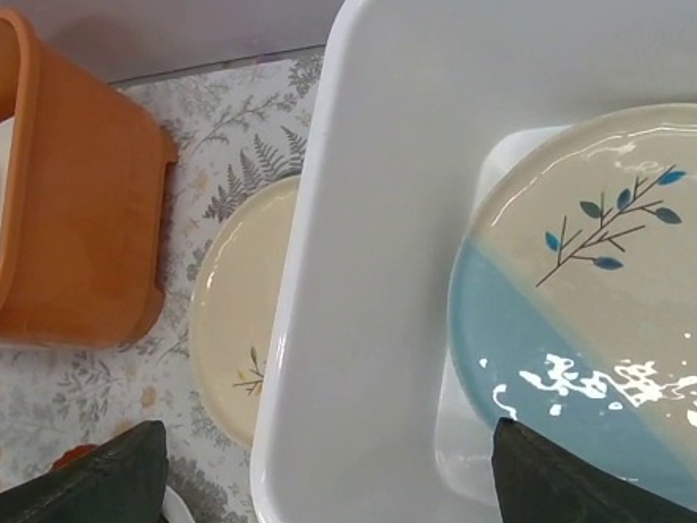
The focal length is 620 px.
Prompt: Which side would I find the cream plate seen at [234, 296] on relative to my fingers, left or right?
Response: Left.

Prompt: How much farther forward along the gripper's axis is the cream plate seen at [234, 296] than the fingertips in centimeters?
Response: 27.4 centimeters.

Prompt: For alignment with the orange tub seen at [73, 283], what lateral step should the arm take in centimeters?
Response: 21.2 centimeters left.

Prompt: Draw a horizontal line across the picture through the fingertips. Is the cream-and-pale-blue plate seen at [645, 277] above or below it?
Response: Above.

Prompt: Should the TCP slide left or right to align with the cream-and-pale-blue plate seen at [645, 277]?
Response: Right.

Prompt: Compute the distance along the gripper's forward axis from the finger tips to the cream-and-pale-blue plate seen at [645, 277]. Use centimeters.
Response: 15.5 centimeters.

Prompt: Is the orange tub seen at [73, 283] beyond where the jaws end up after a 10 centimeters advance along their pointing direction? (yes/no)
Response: Yes.

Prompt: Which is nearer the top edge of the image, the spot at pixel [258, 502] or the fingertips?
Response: The fingertips.

